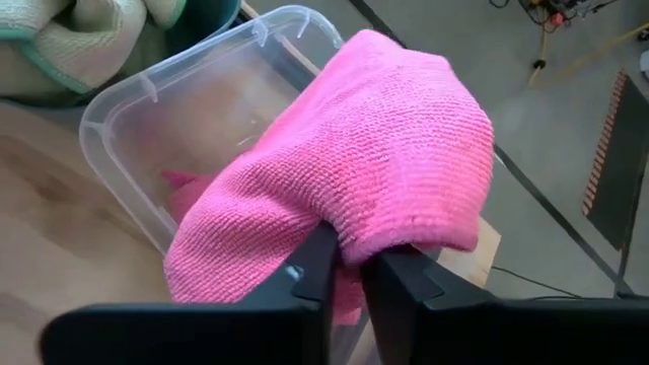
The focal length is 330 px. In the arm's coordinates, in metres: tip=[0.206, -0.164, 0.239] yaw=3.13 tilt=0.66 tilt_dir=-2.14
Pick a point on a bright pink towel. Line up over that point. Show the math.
Bright pink towel: at (345, 161)
Spot straight below the gripper: (355, 236)
Error right in the picture ≈ -0.009 m
Error up in the picture ≈ 0.021 m
Picture right, in the arm's axes = (cos(yaw), sin(yaw)) = (cos(3.13), sin(3.13)) = (-1.000, 0.012)
Picture up, in the arm's axes = (-sin(yaw), cos(yaw)) = (-0.012, -1.000)
Move = error right × picture right + error up × picture up = -0.009 × (-1.000, 0.012) + 0.021 × (-0.012, -1.000) = (0.009, -0.021) m
New position = tip + move = (0.206, -0.164) + (0.009, -0.021) = (0.215, -0.185) m
Distance to move = √(0.009² + (-0.021)²) = 0.023 m
Lined up before the move (within 0.02 m)? 0.023 ≥ 0.02, so no
